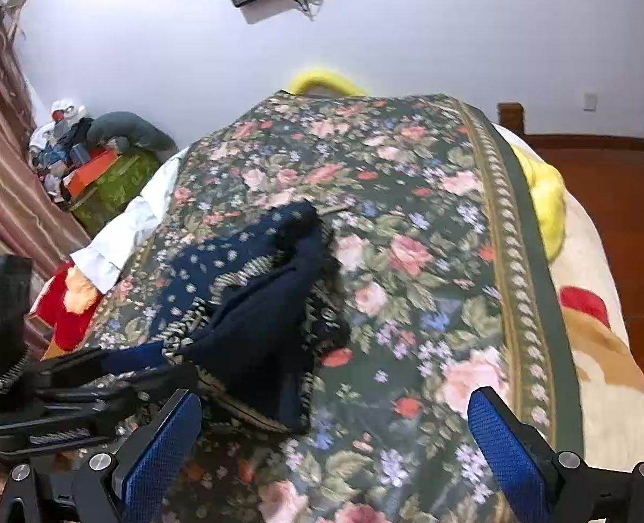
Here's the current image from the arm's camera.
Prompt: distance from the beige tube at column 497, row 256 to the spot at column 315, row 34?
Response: I can't find the beige tube in this picture.

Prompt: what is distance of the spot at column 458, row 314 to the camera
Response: Looks like 0.271 meters.

